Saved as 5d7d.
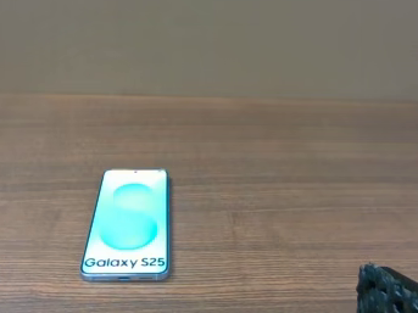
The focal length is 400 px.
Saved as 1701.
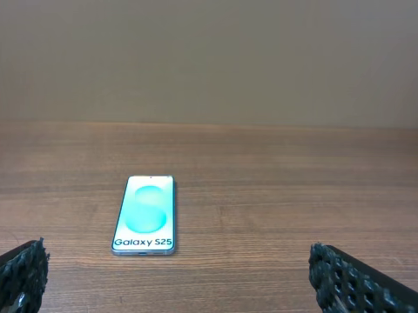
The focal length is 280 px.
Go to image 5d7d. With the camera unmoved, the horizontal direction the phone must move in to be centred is right.
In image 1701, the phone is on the left.
